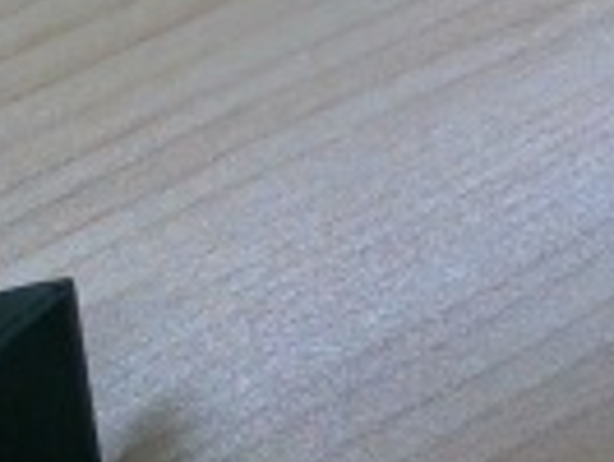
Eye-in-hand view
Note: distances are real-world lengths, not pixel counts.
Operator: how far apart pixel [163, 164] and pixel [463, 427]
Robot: Somewhere around 0.045 m.
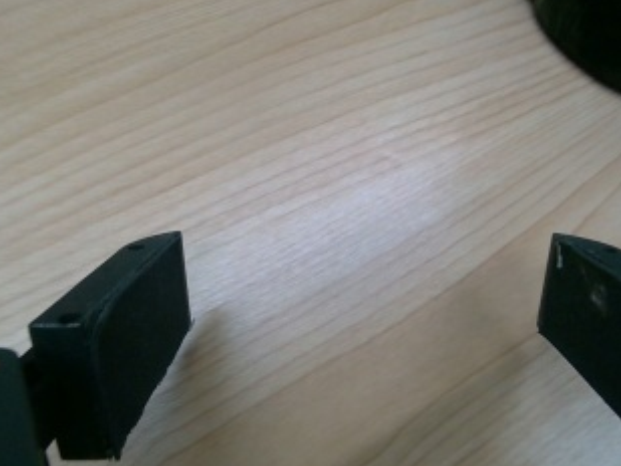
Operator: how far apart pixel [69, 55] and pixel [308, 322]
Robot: Somewhere around 0.126 m.
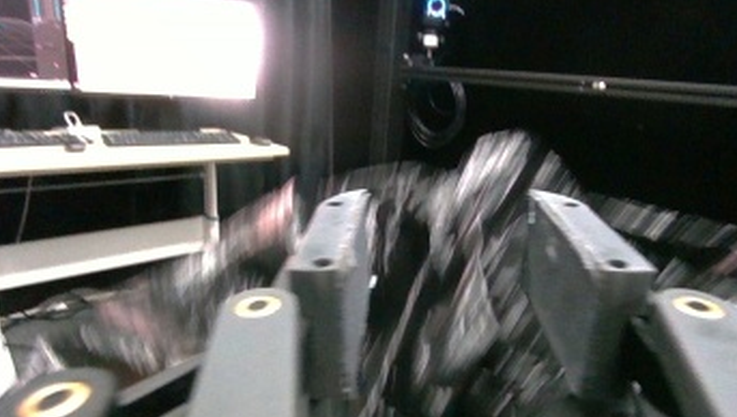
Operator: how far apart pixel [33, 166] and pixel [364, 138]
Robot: Somewhere around 0.909 m.
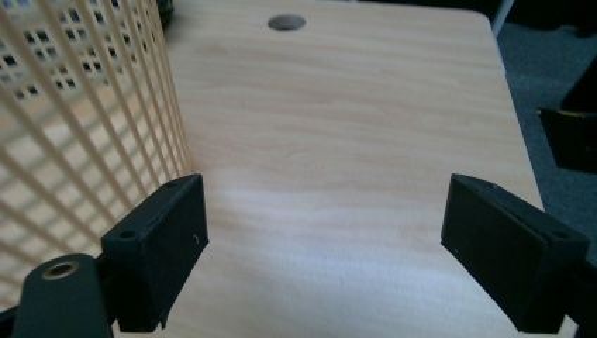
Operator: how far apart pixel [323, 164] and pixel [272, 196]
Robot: Somewhere around 0.047 m.
